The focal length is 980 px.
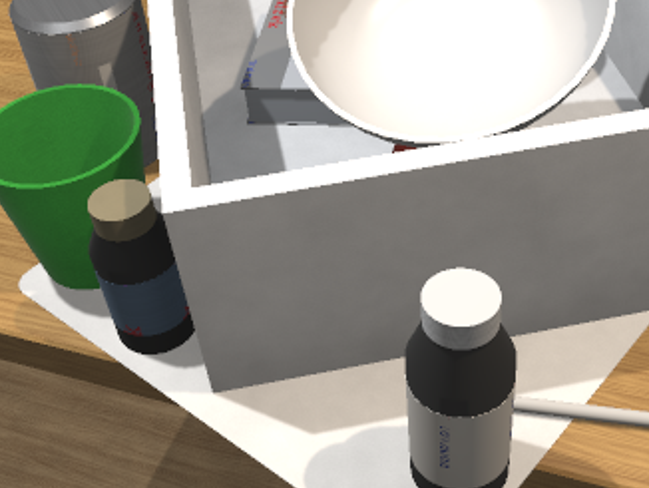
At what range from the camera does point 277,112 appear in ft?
2.07

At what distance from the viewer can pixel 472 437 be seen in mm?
390

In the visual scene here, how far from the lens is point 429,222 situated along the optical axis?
16.95 inches

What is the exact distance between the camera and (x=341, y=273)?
443 millimetres

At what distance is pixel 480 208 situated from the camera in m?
0.43

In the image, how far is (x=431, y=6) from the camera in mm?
528

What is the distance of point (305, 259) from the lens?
0.43 metres

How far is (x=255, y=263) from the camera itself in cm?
43.1

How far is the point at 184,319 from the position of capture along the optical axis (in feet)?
1.65
